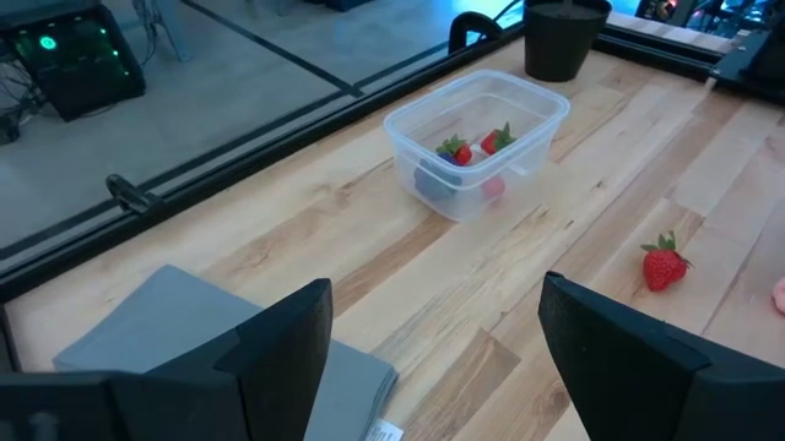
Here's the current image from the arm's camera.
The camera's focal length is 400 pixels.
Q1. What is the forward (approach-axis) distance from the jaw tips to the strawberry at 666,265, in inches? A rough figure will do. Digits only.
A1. 8

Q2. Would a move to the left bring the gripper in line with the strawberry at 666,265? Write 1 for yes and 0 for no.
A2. 0

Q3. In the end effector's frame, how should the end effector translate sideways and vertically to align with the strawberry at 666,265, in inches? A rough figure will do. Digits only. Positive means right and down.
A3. [9, 4]

